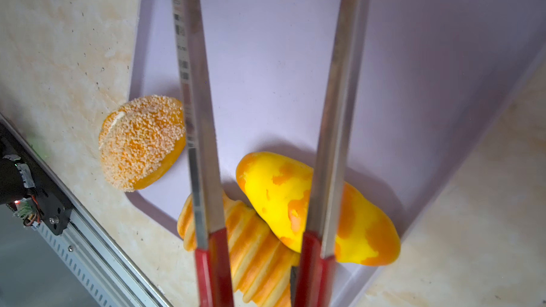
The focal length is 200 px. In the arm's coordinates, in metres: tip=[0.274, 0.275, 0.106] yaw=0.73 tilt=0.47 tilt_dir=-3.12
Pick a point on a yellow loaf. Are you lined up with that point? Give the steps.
Yellow loaf: pixel (263, 261)
Spot straight below the gripper: (285, 233)
Gap right in the picture ≈ -0.017 m
Gap up in the picture ≈ -0.025 m
Picture right, in the arm's axes = (cos(yaw), sin(yaw)) = (cos(0.73), sin(0.73)) = (0.745, 0.667)
Picture up, in the arm's axes = (-sin(yaw), cos(yaw)) = (-0.667, 0.745)
Move = gap right · picture right + gap up · picture up = -0.017 · (0.745, 0.667) + (-0.025) · (-0.667, 0.745) = (0.004, -0.030) m
Target = tip + move = (0.274, 0.275) + (0.004, -0.030) = (0.278, 0.245) m
Length of the move = √(0.004² + (-0.030)²) = 0.030 m
Lined up (within 0.02 m)? 0.030 ≥ 0.02, so no
